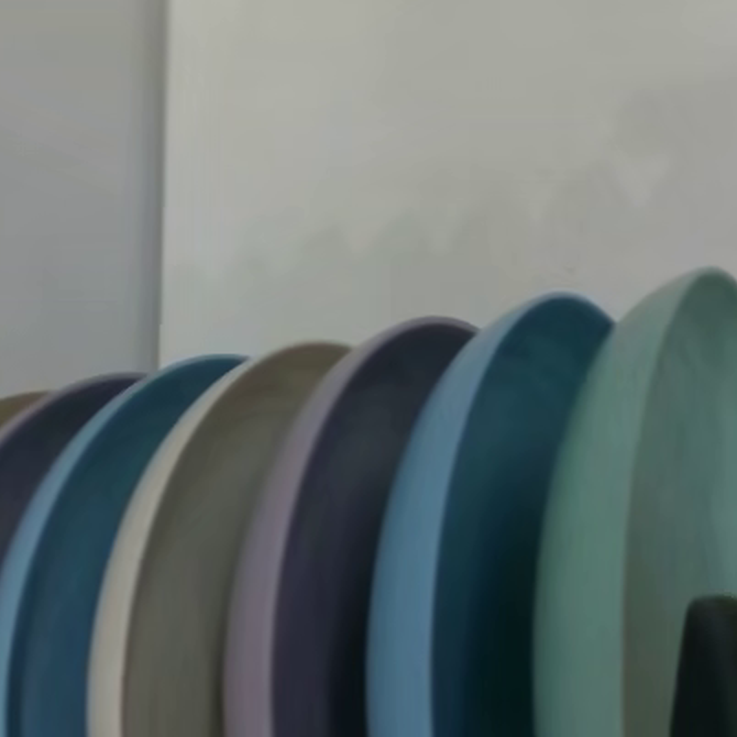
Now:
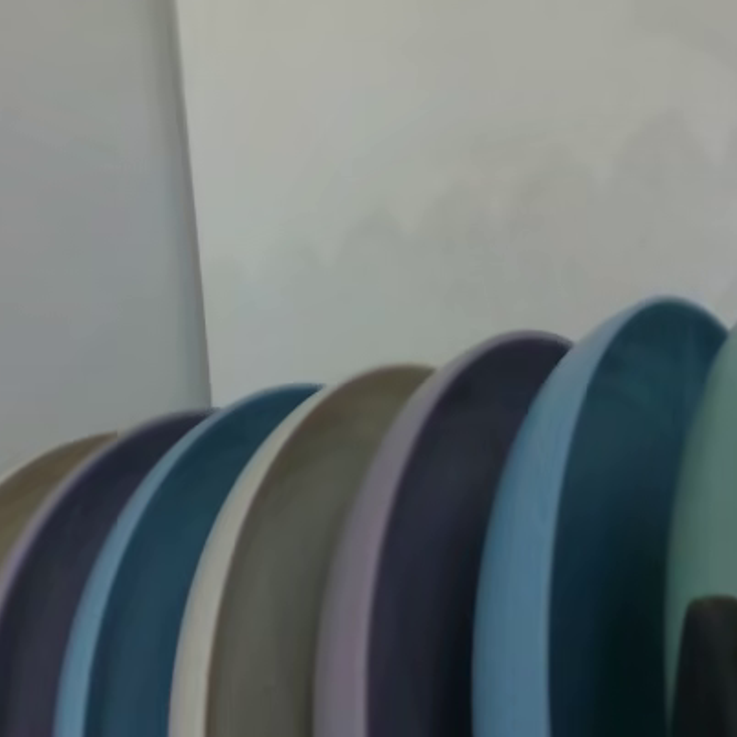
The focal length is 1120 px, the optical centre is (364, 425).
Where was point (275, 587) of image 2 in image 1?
[190, 522]
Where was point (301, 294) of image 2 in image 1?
[241, 308]
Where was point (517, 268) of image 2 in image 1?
[439, 301]
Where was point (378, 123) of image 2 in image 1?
[327, 161]
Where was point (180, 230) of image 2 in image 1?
[134, 240]
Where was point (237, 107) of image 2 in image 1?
[200, 134]
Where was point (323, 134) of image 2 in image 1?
[276, 166]
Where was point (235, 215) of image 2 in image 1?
[187, 231]
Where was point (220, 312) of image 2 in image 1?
[164, 319]
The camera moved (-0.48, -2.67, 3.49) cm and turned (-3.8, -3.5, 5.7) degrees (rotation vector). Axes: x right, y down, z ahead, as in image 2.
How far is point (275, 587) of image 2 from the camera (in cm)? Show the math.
Same point in image 1: (190, 522)
Lens distortion: small
Without the rotation = (190, 522) rotated by (3.8, 3.5, -5.7) degrees = (267, 460)
Shift in y = 460 - 587 = -127 px
Pixels from centre = 460 - 425 = 35 px
Depth = (focal length * move down - pixels from centre * move ahead) / shift = (1120 * (-2.67) - 35 * 3.49) / (-127) = (-2990.4 - 122.15) / (-127) = -3112.55 / (-127) = 24.5 cm
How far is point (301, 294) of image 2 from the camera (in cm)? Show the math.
Same point in image 1: (241, 308)
Lens distortion: small
Without the rotation = (241, 308) rotated by (3.8, 3.5, -5.7) degrees = (294, 243)
Shift in y = 243 - 294 = -51 px
Pixels from centre = 243 - 425 = -182 px
Depth = (focal length * move down - pixels from centre * move ahead) / shift = (1120 * (-2.67) - (-182) * 3.49) / (-51) = (-2990.4 - (-635.18)) / (-51) = -2355.22 / (-51) = 46.2 cm
